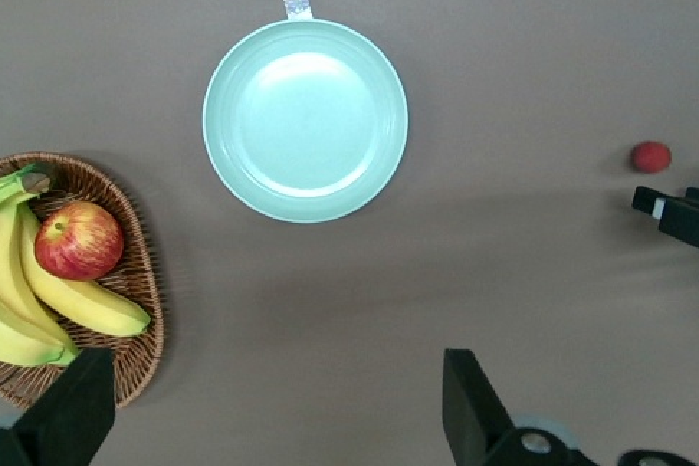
left or right the brown wicker basket at 82,180 - Left.
fingertip move to the pale mint-green plate at 305,118 - Right: 0.000 meters, up: 0.059 meters, forward: 0.396 meters.
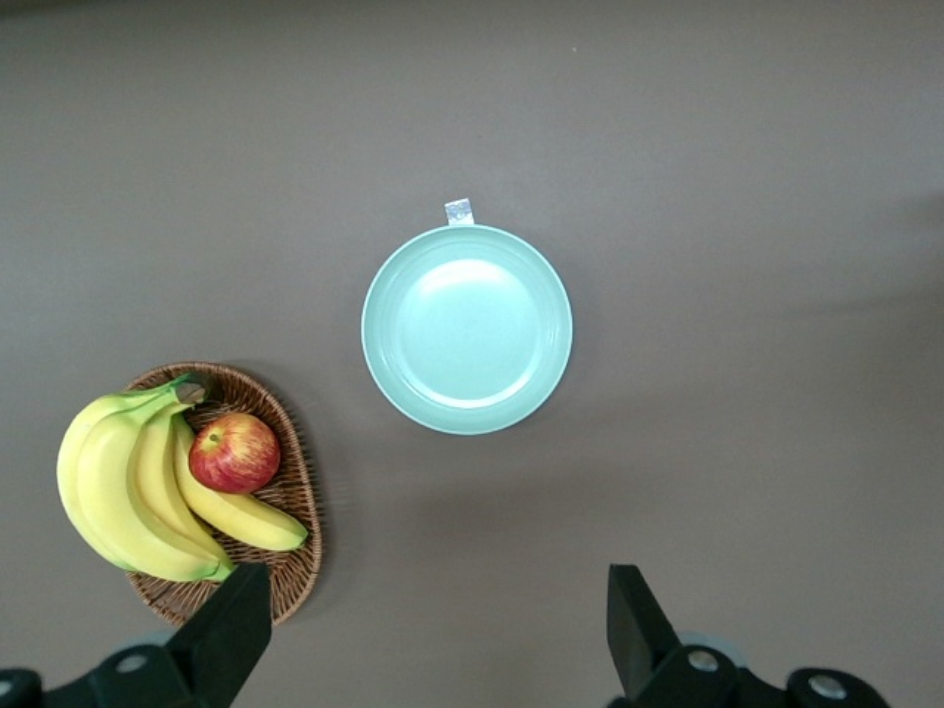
left or right the brown wicker basket at 238,391 - Left.
fingertip move to the pale mint-green plate at 466,323 - Right: 0.000 meters, up: 0.063 meters, forward: 0.396 meters.
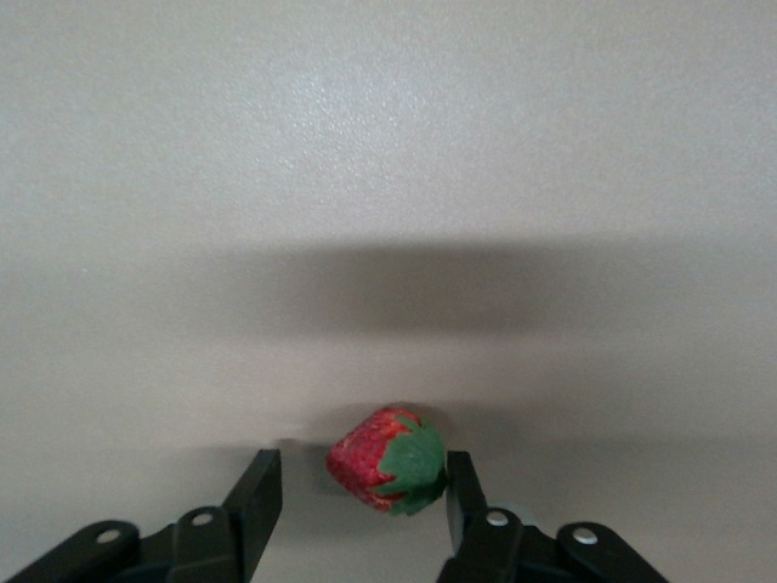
fingertip move to the small red strawberry at 386,462 - Right: 0.009 meters, up: 0.017 meters, back: 0.026 meters.
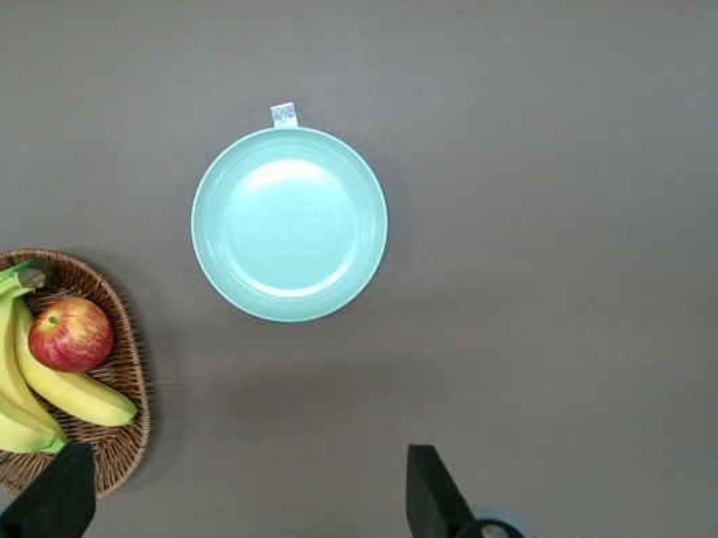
fingertip move to the pale mint-green plate at 288,221 - Right: 0.013 meters, up: 0.063 meters, forward: 0.394 meters.
